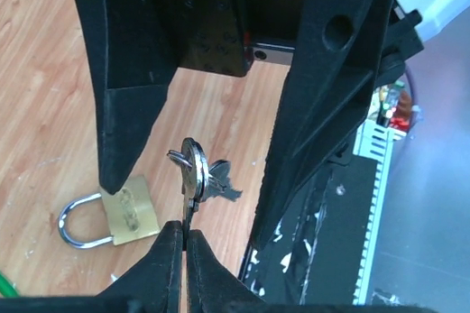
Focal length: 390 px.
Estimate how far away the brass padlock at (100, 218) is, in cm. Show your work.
Actual size ~ 10.0 cm
Edges: (60, 231), (151, 203)
Size in pixels = sqrt((151 - 60)**2 + (231 - 203)**2) = 95 px
Distance from the camera = focal length * actual size / size in pixels = 390 * 10.0 / 95 = 41.1 cm
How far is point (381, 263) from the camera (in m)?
0.425
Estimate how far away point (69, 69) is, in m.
0.469
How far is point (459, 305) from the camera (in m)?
0.419
